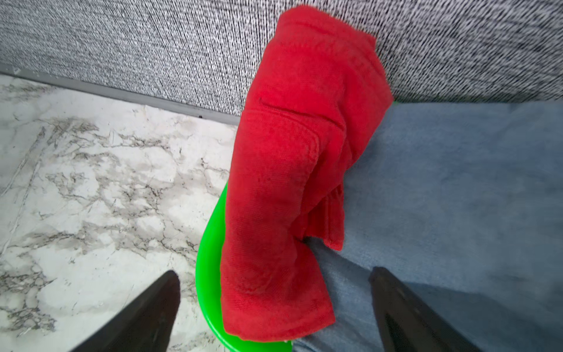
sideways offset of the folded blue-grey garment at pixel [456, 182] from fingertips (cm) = right 17.4
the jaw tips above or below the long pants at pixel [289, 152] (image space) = below
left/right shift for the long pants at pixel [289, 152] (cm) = right 0.9
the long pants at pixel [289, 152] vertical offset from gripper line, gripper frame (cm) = up 4.0
